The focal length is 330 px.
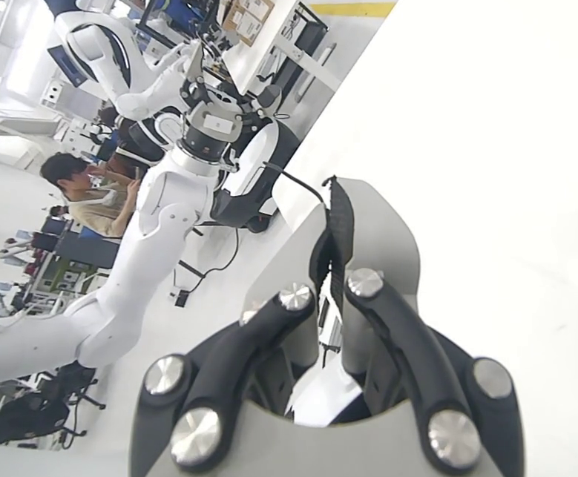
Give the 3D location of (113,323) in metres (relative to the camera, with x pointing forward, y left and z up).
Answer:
(0.656, 0.284, -0.137)

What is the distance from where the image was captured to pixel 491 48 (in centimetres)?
35.8

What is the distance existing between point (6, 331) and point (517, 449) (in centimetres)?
68.5

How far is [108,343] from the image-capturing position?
66.4 cm

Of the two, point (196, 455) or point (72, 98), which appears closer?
point (196, 455)

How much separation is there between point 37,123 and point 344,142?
15.427 feet

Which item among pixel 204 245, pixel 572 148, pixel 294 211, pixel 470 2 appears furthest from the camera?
pixel 204 245

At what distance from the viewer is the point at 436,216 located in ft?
1.235

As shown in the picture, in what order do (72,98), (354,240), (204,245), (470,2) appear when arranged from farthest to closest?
(72,98), (204,245), (470,2), (354,240)

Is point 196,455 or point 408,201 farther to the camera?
point 408,201

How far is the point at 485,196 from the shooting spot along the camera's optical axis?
1.067 ft

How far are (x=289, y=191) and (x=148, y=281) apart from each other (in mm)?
304

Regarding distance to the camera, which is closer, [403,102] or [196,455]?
[196,455]

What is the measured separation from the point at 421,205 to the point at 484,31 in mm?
255

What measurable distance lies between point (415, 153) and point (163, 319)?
2.940m

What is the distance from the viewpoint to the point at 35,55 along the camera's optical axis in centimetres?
446.8

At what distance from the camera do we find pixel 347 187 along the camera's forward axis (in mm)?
113

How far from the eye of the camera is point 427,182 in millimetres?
403

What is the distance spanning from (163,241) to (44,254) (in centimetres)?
364.5

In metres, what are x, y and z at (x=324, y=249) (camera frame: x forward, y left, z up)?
(0.110, -0.013, -0.003)

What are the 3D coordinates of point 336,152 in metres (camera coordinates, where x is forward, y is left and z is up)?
(0.607, -0.094, 0.165)

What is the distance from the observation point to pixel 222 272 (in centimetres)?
242.5

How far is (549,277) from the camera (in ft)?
0.837
